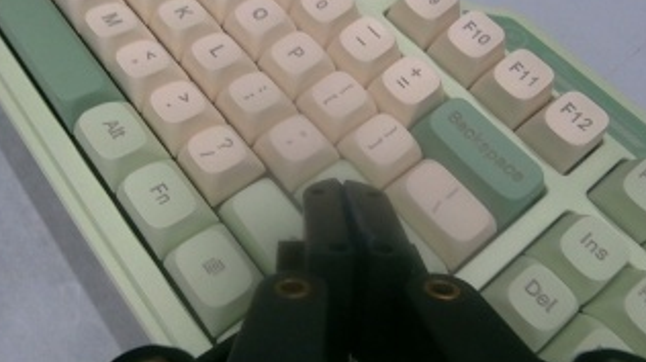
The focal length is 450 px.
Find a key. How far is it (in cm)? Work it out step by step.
Position in the image: (442, 207)
Edge pixels: (408, 174), (478, 249)
Size in the image = √((478 − 408)² + (249 − 174)²) = 103 px
Real size ≈ 2.6 cm
Distance from the camera = focal length × real size / size in the image = 450 × 2.6 / 103 = 11.4 cm
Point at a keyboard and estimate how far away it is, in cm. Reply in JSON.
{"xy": [281, 93], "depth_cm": 12.6}
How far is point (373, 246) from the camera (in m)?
0.077
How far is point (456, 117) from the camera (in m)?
0.123
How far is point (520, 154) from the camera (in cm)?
11.8
